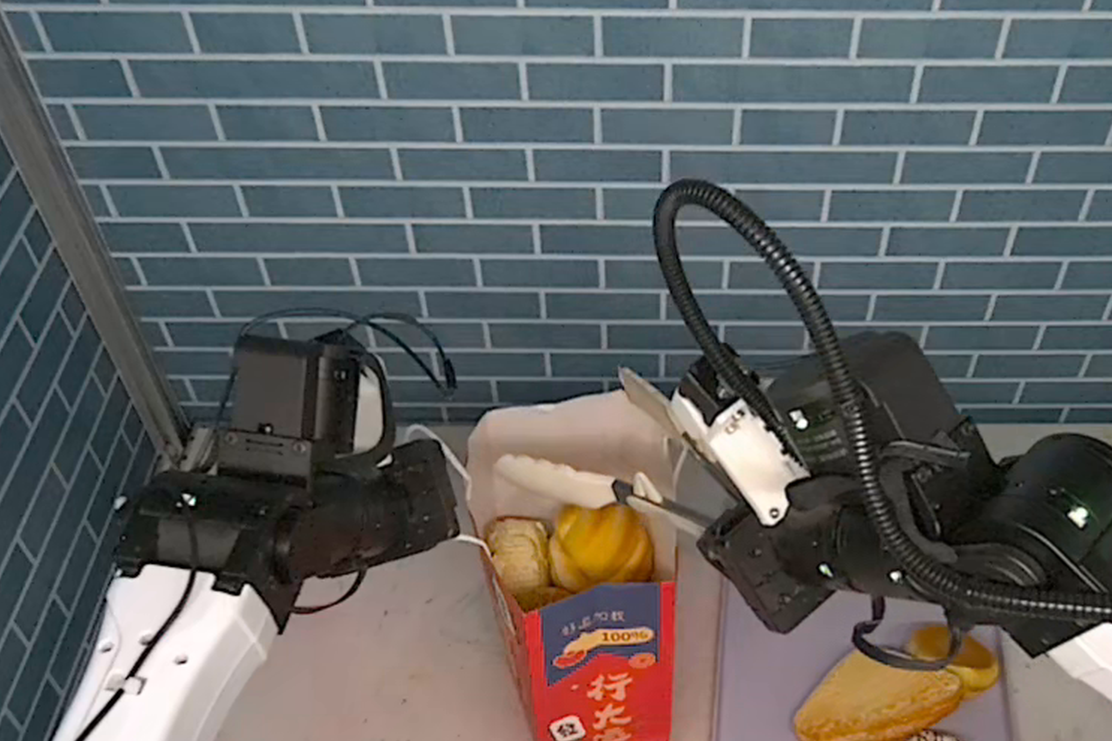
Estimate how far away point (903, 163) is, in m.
1.030
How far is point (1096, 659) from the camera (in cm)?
44.4
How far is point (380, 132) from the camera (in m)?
1.015
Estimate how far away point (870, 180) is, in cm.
104.4
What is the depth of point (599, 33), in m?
0.938
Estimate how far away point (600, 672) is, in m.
0.849
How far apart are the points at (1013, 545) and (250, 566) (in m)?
0.334
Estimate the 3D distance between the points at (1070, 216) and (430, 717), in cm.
78.3
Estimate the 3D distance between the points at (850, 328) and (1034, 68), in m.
0.312
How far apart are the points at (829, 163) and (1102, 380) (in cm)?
43.5
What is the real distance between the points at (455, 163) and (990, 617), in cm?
76.2
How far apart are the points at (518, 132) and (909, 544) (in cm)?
70.3
